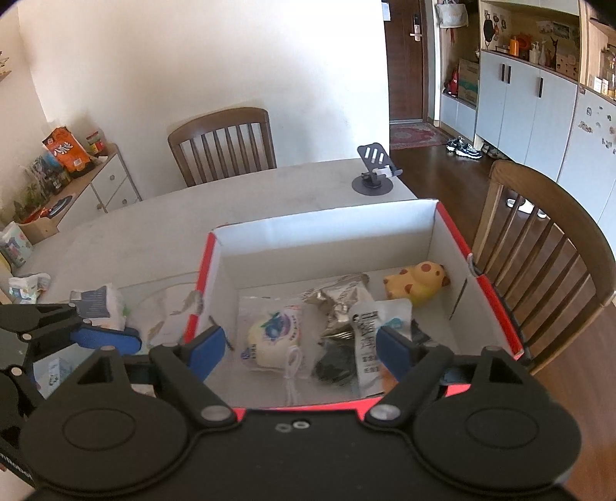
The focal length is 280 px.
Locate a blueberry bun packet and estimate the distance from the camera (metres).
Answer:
(273, 335), 0.294 metres

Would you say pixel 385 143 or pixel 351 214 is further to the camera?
pixel 385 143

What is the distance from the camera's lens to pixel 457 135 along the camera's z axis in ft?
7.551

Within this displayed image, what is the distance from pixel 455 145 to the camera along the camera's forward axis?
2100 mm

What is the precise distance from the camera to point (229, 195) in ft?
1.934

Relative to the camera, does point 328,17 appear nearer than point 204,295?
No

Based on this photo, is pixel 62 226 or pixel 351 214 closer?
pixel 351 214

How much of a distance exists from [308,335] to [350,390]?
0.269 feet

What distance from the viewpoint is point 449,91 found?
214.2cm

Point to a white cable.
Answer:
[293, 370]

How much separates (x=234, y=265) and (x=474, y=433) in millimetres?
347

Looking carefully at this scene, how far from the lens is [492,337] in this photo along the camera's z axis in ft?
0.691

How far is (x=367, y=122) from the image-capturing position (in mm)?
1197

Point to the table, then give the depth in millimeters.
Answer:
(211, 205), 574 millimeters

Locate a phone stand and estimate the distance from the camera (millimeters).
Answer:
[375, 169], 487 millimeters

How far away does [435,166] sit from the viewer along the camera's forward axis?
2.010 metres

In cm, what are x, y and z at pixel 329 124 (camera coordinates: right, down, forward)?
(12.7, -62.8, 119.1)

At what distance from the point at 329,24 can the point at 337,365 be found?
1.217 metres

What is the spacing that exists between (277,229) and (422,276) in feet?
0.576

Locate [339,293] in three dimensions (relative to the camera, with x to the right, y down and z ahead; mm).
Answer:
(42, 33, 316)

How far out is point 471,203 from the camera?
165.0 centimetres

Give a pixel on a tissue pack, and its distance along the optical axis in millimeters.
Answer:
(102, 304), 349 millimeters

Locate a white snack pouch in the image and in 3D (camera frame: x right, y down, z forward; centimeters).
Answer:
[368, 339], at (6.7, 7.6, 27.5)
